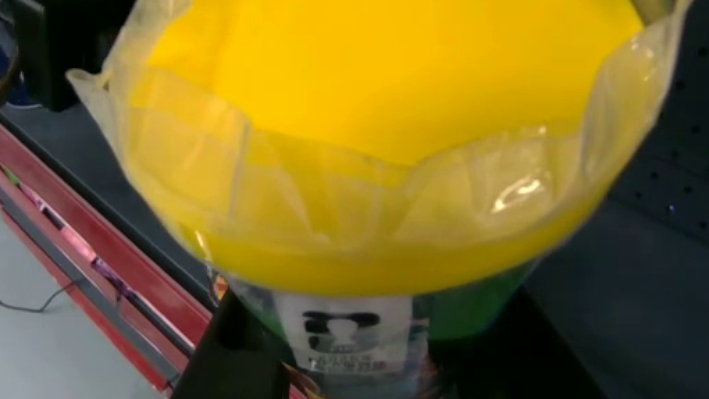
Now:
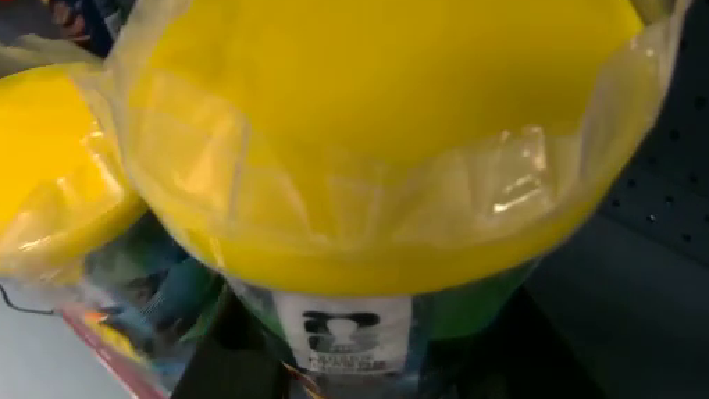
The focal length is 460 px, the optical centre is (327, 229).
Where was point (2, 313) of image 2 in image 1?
out of view
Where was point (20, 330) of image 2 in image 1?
[9, 327]
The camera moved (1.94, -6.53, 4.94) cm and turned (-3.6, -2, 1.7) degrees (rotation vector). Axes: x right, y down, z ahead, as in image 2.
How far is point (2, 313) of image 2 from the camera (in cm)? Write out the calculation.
Same point in image 1: out of view, so can't triangulate
Estimated depth ≈ 134.5 cm
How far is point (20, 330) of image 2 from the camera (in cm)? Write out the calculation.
Same point in image 1: (9, 327)
Lens distortion: small
Corrected for the turn = (9, 327) rotated by (3.6, 2, -1.7) degrees = (38, 304)
Shift in y = 304 − 330 = -26 px
Pixels from centre = 304 − 229 = 75 px
Depth = (focal length × move down − pixels from centre × move ahead) / shift = (460 × (-6.53) − 75 × 4.94) / (-26) = (-3003.8 − 370.5) / (-26) = -3374.3 / (-26) = 129.8 cm
